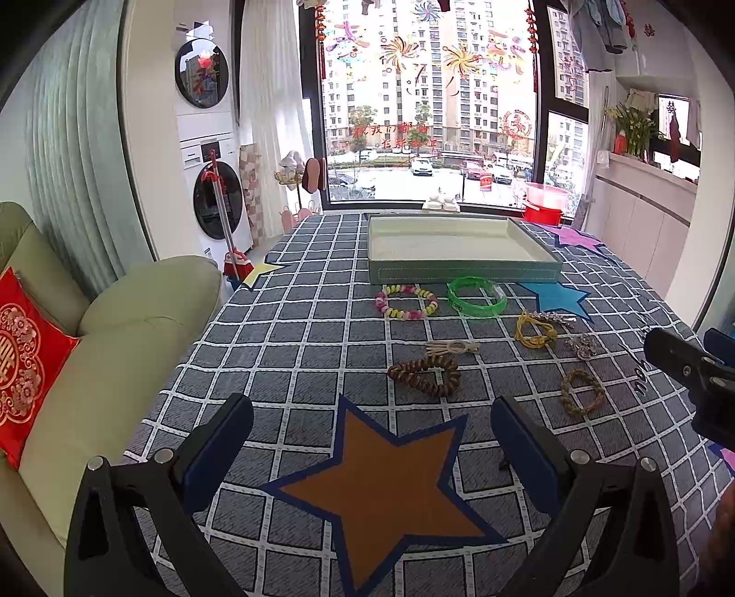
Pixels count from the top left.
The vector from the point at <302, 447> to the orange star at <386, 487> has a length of 2.7in.
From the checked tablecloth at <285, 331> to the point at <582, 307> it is 15.3in.
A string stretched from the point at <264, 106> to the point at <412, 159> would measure 47.1in.
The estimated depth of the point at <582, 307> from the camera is 12.3in.
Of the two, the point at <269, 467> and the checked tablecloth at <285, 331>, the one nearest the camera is the point at <269, 467>.
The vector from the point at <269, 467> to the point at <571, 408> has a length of 9.7in.
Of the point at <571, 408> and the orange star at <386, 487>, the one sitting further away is the point at <571, 408>.
